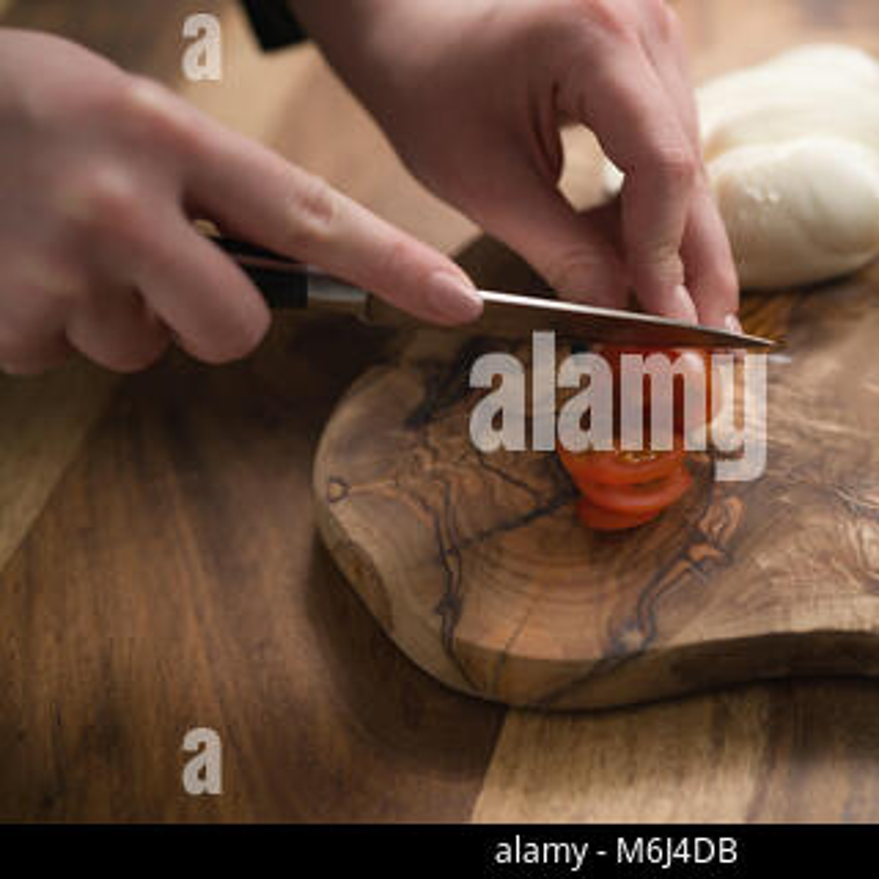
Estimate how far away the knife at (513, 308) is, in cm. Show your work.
Opposite edges: (218, 248), (770, 351)
Physical span across the view ~ 15.6 cm
Apparent span = sqrt((770 - 218)**2 + (351 - 248)**2) = 562 px
Focal length ~ 2140 px
Distance = focal length * physical span / apparent span = 2140 * 15.6 / 562 = 59.4 cm
